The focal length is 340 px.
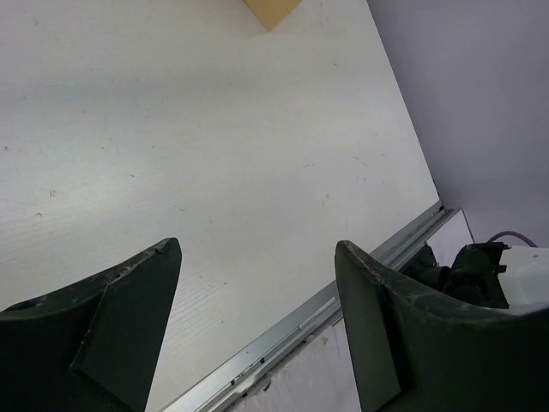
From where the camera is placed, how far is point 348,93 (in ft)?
1.829

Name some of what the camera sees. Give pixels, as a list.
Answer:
- paper bag (271, 10)

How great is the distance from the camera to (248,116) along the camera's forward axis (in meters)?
0.412

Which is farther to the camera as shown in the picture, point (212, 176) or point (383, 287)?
point (212, 176)

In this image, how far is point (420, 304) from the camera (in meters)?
0.076

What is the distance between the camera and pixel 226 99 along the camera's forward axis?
396 millimetres

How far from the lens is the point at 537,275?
0.397m

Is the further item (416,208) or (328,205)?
(416,208)

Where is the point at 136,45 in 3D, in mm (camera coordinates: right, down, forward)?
(-133, -165, 338)

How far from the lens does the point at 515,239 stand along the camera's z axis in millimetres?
680

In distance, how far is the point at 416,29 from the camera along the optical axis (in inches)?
26.58

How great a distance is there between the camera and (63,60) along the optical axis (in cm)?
29.2

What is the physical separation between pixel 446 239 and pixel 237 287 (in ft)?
1.634

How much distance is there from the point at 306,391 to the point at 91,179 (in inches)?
12.53

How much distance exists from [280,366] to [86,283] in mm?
321

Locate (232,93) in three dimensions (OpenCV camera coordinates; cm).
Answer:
(-4.2, -13.8, 40.4)

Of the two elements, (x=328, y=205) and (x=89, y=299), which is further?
(x=328, y=205)

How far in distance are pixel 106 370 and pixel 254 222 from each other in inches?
11.94
